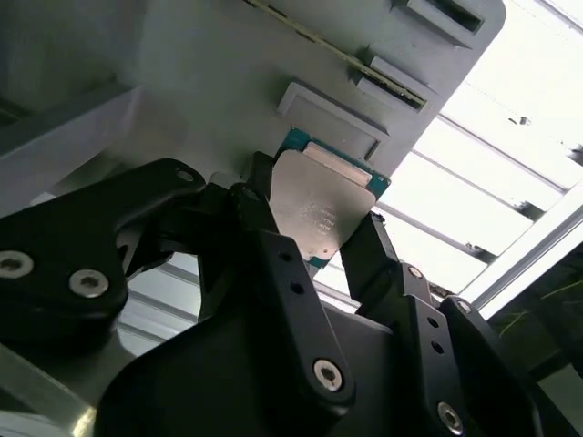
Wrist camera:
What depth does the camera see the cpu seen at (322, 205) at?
Looks like 14.3 cm.
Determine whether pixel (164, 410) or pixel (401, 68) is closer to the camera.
Pixel (164, 410), it seems.
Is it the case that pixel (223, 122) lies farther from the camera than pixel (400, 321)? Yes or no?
Yes.
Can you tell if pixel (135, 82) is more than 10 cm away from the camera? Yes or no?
Yes.
